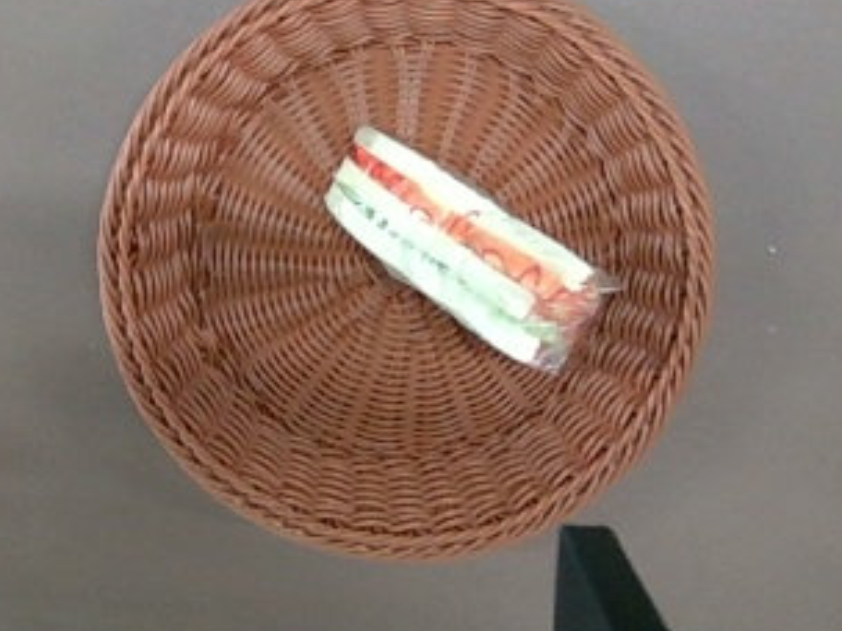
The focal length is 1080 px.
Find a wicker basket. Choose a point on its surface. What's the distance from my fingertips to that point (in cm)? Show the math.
Where the fingertips would meet: pixel (249, 541), depth ≈ 16.3 cm
Wicker basket: pixel (236, 347), depth ≈ 56.7 cm
Ahead = object depth - fingertip depth = 56.7 - 16.3 = 40.4 cm
Right of the fingertips ≈ -3.6 cm
Down from the fingertips ≈ 2.7 cm
Total distance = √(ahead² + right² + down²) = √(40.4² + (-3.6)² + 2.7²) = 40.6 cm
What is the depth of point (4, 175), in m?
0.569
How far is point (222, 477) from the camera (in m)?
0.534
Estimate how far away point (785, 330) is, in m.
0.572
